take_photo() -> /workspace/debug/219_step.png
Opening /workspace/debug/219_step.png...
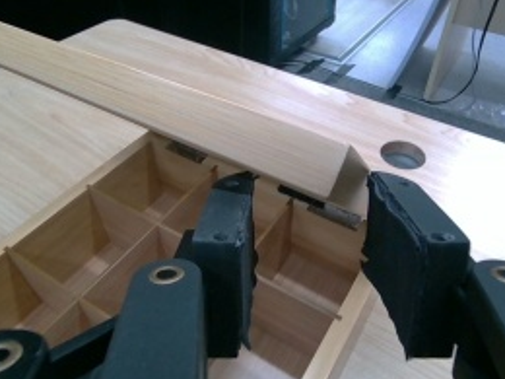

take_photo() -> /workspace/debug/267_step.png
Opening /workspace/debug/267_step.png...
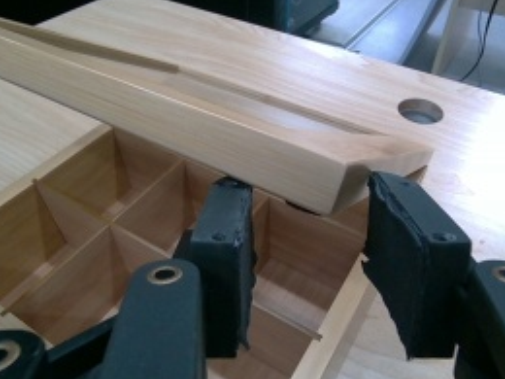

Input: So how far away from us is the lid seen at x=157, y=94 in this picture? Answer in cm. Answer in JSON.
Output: {"answer_cm": 10.3}
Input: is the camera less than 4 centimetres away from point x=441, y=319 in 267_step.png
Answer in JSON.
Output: {"answer": false}
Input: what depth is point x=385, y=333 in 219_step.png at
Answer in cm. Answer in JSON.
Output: {"answer_cm": 31.2}
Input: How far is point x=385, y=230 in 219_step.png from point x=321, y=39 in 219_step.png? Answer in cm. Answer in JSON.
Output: {"answer_cm": 216.8}
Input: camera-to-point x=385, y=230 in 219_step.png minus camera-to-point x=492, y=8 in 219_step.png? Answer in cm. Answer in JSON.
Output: {"answer_cm": -120.6}
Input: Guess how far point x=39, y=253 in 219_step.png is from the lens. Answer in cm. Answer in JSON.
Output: {"answer_cm": 31.1}
